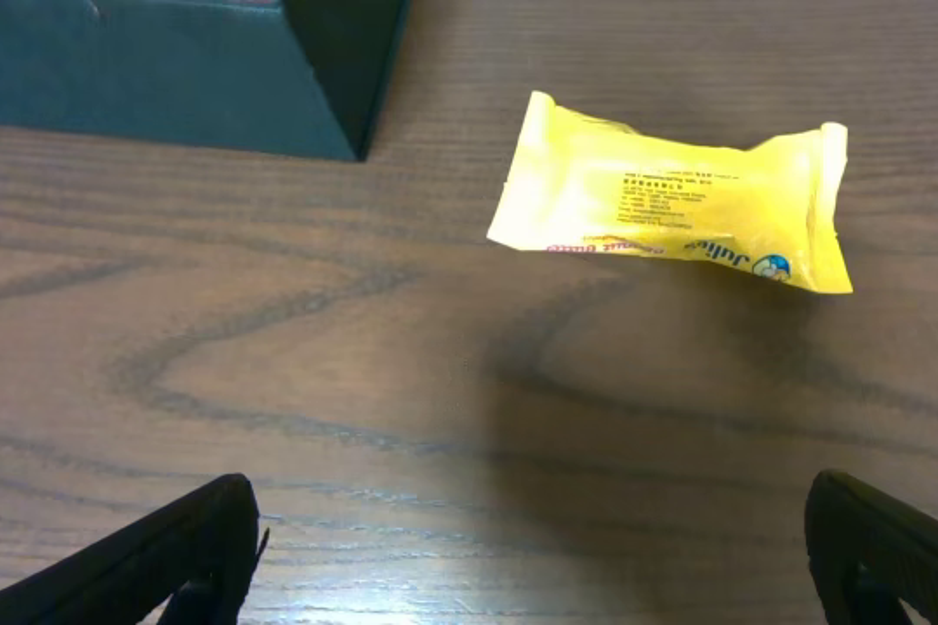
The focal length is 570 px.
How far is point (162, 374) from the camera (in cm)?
20.6
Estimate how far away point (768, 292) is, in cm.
21.2
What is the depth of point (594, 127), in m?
0.214
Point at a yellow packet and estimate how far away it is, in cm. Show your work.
Location: (615, 191)
Opposite edges: (508, 174), (835, 208)
Size in the image = sqrt((835 - 508)^2 + (208 - 174)^2) = 329 px
True size: about 12.0 cm
Distance = focal length * true size / size in the image = 570 * 12.0 / 329 = 20.8 cm
